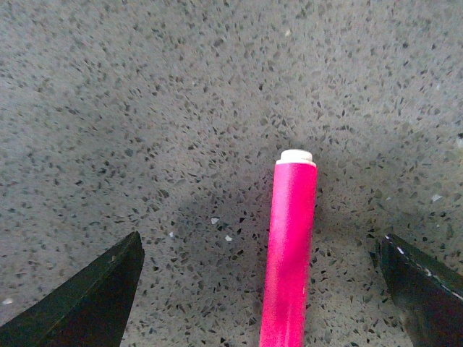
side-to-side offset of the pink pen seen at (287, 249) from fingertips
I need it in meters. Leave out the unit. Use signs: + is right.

+0.011

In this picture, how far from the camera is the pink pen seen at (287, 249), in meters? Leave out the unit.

0.099

